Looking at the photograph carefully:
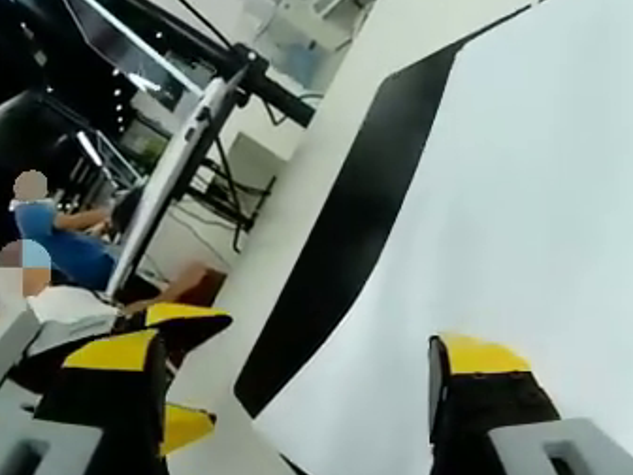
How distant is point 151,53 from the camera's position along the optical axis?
0.347 metres

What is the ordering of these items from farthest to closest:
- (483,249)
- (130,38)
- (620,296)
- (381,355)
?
(130,38) → (381,355) → (483,249) → (620,296)

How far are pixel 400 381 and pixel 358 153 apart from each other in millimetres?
217

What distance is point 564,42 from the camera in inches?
6.56

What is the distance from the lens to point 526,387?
0.270 feet

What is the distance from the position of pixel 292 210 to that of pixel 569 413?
0.333m

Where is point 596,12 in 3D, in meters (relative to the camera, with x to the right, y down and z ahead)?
(0.153, -0.110, 0.148)

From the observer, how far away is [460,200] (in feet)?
0.654

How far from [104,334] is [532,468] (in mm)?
226

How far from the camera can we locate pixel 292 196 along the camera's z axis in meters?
0.423

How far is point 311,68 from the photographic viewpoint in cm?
363.3

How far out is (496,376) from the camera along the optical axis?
0.288 ft

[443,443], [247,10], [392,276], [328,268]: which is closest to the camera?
[443,443]

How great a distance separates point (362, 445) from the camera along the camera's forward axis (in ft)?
0.549

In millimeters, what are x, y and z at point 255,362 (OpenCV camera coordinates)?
(-46, 100, 302)

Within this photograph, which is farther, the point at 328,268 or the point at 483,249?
the point at 328,268

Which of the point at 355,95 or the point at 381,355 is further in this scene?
the point at 355,95

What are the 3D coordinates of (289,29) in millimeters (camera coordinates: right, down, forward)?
(-250, -2006, 3478)

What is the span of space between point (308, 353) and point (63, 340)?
0.505 ft

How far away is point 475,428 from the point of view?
0.235 ft

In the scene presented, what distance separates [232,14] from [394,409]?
436.1 cm

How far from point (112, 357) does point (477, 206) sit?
16.8cm

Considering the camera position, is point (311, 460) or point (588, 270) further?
point (311, 460)
